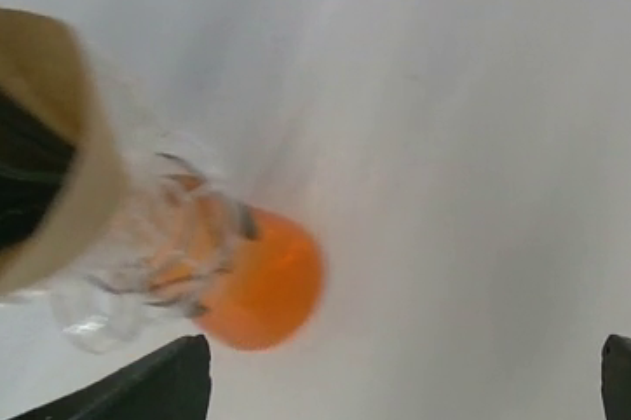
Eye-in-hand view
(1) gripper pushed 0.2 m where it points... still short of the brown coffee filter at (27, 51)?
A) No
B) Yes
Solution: A
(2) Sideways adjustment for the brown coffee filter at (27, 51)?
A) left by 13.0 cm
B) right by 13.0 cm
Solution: A
